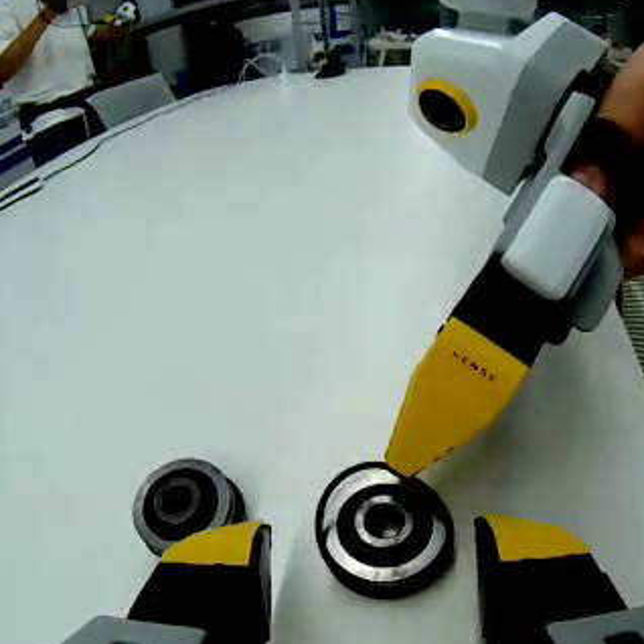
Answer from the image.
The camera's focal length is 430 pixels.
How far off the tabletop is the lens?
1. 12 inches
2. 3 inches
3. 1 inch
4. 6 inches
4
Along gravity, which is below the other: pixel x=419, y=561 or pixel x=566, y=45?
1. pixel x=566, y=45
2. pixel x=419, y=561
2
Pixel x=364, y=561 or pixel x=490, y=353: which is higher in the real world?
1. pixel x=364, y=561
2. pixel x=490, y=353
2
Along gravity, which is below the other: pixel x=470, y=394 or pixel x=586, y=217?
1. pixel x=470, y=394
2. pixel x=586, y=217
1
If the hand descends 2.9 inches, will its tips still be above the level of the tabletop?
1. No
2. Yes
1
